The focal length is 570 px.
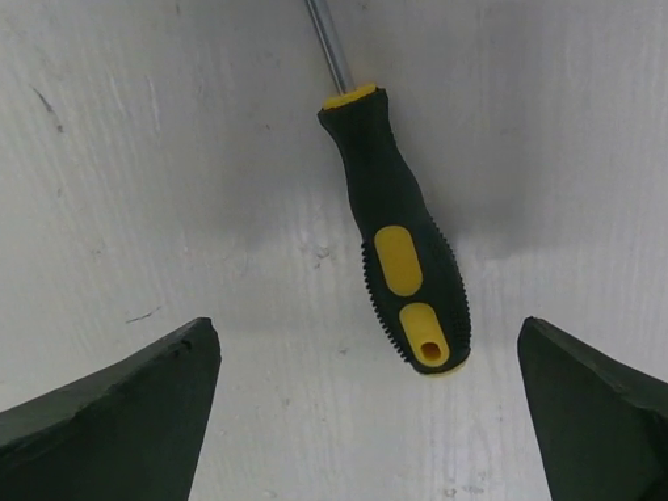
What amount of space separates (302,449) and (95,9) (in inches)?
6.16

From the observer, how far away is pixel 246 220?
0.560 feet

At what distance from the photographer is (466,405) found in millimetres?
194

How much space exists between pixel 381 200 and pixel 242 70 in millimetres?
50

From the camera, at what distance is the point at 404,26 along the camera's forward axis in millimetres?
142

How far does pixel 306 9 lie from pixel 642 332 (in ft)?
0.461

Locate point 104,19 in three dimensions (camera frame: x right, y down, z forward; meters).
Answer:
(-0.058, -0.059, 0.149)

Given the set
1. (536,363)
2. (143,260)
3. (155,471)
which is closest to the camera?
(155,471)

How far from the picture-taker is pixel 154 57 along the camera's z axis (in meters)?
0.152

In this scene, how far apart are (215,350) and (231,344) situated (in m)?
0.044

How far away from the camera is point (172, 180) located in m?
0.167

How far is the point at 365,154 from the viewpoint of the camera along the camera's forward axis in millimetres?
142

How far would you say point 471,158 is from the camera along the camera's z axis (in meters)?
0.155

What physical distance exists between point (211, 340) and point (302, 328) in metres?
0.047

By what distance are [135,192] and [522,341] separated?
0.117m

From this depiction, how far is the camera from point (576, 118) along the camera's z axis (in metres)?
0.147

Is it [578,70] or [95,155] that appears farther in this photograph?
[95,155]

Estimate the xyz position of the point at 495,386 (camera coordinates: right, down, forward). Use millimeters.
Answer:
(56, 47, 190)

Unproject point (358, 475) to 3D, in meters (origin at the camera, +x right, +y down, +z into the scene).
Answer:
(0.010, 0.086, 0.214)

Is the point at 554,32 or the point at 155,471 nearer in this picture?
the point at 155,471

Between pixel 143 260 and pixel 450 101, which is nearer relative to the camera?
pixel 450 101

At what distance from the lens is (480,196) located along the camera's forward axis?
160 mm

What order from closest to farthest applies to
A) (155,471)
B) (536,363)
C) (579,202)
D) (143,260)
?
(155,471)
(536,363)
(579,202)
(143,260)
